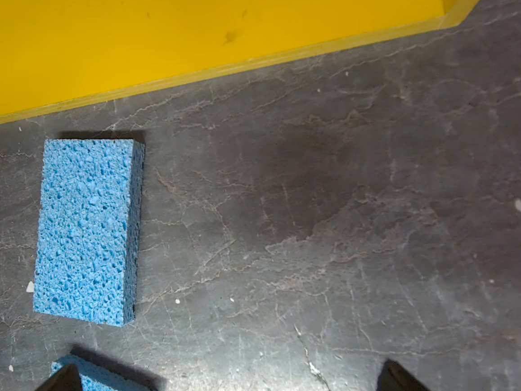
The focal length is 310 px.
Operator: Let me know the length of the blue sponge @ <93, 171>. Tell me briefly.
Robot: Approximately 4.6 inches.
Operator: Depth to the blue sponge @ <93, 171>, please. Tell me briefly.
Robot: Somewhere near 8.4 inches.
